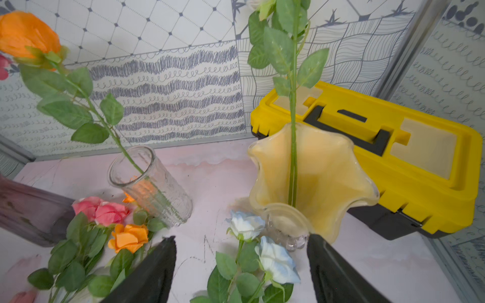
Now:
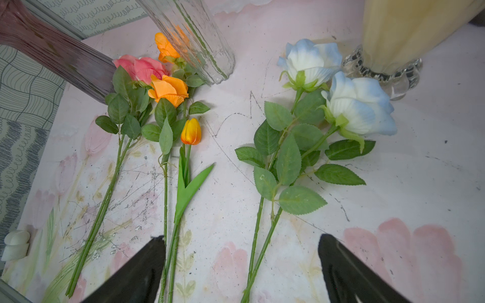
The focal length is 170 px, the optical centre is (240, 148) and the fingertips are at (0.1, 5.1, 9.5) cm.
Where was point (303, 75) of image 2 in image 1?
[242, 236]
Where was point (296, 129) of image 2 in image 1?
[240, 279]
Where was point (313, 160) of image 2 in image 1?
out of view
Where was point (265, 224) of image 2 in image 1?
out of view
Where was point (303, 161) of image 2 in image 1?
out of view
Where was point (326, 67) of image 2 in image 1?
[256, 230]
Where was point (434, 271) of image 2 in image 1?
out of view
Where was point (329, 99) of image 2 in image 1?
[260, 254]
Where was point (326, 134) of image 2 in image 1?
[261, 283]
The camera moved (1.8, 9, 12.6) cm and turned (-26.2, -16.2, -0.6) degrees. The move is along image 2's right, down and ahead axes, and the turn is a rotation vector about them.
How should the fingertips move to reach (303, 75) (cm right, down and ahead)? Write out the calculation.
Match in image 1: (242, 236)
Lens distortion: small, but non-square pixels can throw off triangulation
Estimated depth ≈ 22.4 cm
Right of the camera ≈ 8.4 cm
Down from the camera ≈ -8.9 cm
From the fingertips = (right, down, depth) - fingertips = (8.4, -8.9, 22.4) - (0.1, 5.1, 9.5) = (8.3, -14.0, 12.9) cm
Between the fingers? no
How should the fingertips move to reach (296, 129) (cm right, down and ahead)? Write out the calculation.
Match in image 1: (240, 279)
Lens distortion: small, but non-square pixels can throw off triangulation
Estimated depth ≈ 24.0 cm
Right of the camera ≈ 7.9 cm
Down from the camera ≈ -2.4 cm
From the fingertips = (right, down, depth) - fingertips = (7.9, -2.4, 24.0) - (0.1, 5.1, 9.5) = (7.8, -7.5, 14.5) cm
Between the fingers? no
